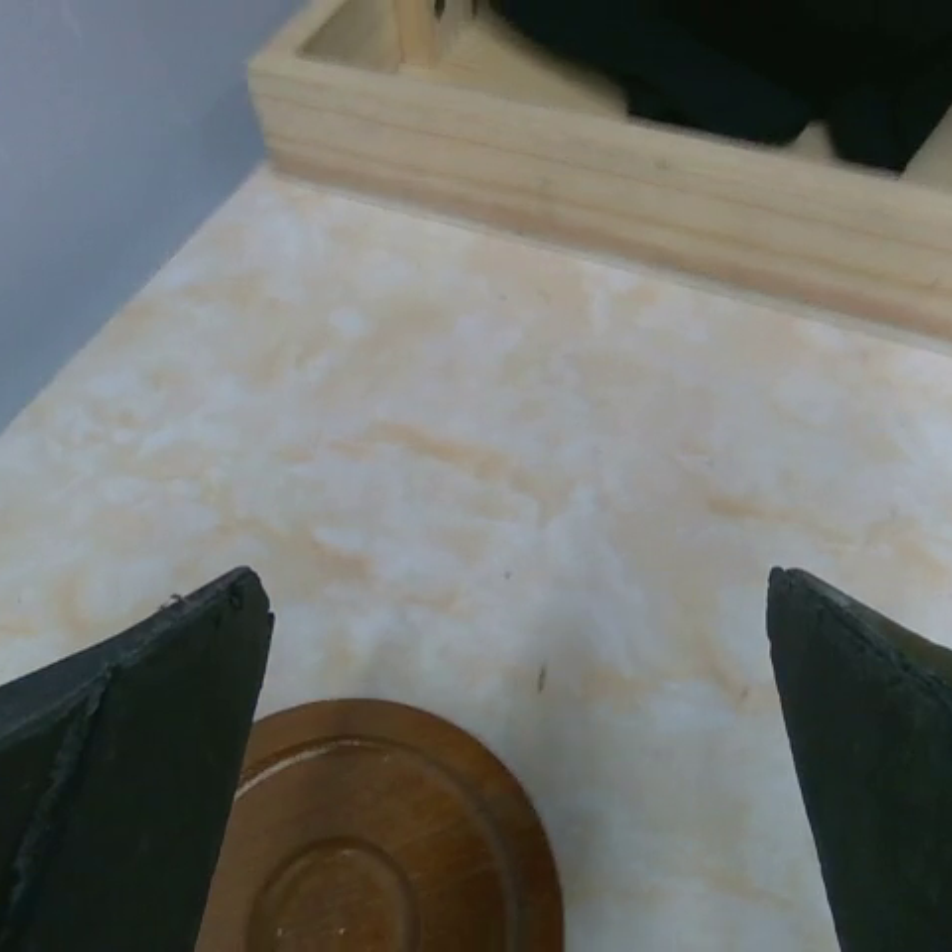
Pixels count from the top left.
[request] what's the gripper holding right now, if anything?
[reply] nothing, it's empty
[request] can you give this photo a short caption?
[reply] open gripper above a marbled tabletop
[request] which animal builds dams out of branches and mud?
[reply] a beaver
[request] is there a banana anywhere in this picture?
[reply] no
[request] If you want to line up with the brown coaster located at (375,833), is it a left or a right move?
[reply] Left.
